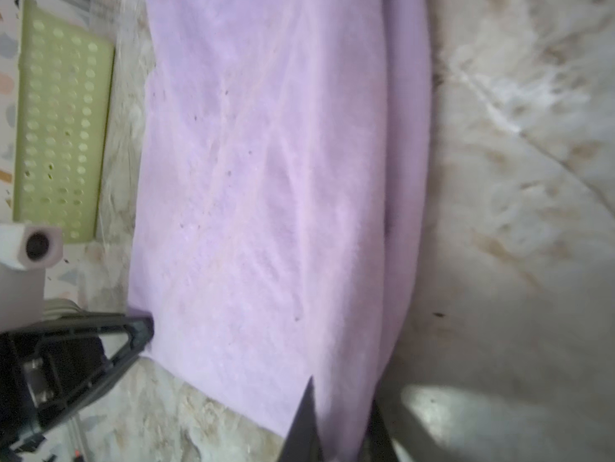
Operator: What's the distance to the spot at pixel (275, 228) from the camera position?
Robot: Approx. 10.5 cm
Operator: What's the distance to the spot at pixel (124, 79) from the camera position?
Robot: Approx. 35.8 cm
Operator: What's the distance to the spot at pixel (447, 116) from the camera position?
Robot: Approx. 7.6 cm
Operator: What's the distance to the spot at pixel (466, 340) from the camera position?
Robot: Approx. 7.2 cm
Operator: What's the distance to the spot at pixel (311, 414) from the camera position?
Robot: Approx. 7.5 cm
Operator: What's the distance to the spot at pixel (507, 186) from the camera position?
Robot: Approx. 6.5 cm
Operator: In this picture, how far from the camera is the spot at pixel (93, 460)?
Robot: Approx. 42.0 cm
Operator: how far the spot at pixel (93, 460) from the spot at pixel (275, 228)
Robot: Approx. 50.9 cm
